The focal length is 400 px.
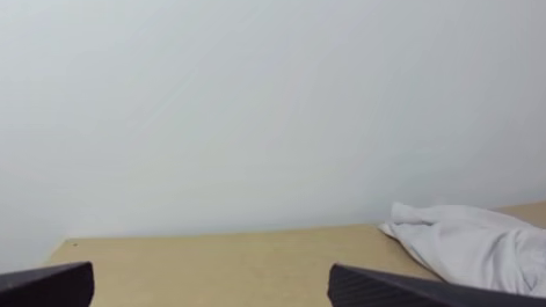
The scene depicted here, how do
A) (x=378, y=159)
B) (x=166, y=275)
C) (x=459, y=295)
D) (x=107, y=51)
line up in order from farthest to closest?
(x=378, y=159)
(x=107, y=51)
(x=166, y=275)
(x=459, y=295)

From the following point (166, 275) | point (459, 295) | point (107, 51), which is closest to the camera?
point (459, 295)

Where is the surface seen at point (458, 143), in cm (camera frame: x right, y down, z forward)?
(31.0, -1.9, 61.6)

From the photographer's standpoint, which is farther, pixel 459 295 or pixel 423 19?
pixel 423 19

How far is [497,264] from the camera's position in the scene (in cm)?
36.4

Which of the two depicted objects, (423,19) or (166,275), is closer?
(166,275)

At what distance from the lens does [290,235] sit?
0.55m

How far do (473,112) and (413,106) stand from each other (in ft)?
0.40

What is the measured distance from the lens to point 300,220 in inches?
23.31

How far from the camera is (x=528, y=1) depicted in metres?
0.60

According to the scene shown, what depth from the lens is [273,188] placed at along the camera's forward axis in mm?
579

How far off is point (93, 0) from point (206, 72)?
0.20 m

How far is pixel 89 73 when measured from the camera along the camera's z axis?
20.34 inches

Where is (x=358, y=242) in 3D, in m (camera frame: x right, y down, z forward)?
(0.116, 0.117, 0.517)

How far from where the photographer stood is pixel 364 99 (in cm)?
58.2

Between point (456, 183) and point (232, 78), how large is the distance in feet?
1.32

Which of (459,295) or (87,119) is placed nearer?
(459,295)

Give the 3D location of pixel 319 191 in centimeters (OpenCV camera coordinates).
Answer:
(6.9, 5.6, 59.1)

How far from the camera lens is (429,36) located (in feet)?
1.92

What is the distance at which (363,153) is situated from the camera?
0.59m

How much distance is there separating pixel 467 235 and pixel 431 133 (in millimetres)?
225

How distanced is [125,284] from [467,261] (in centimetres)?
37.4

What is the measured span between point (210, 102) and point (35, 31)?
286 mm
